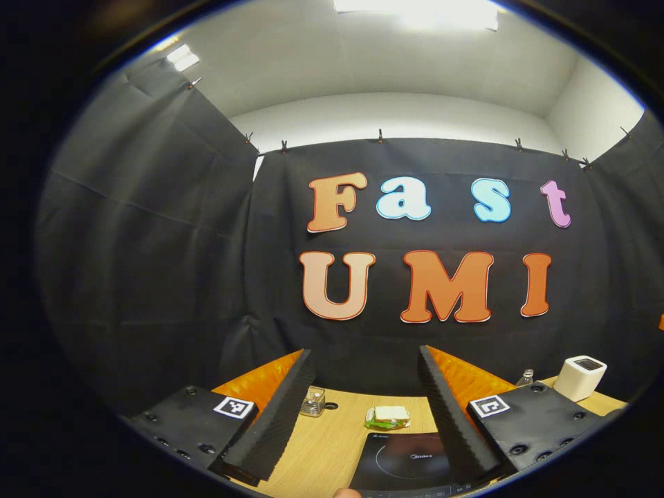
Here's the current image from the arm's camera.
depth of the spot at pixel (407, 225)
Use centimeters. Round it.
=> 83 centimeters.
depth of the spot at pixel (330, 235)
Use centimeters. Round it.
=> 93 centimeters.
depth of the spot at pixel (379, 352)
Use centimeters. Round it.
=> 76 centimeters.
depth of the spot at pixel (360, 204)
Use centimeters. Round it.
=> 92 centimeters.
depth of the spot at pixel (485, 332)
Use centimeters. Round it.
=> 62 centimeters.
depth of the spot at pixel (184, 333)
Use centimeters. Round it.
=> 57 centimeters.
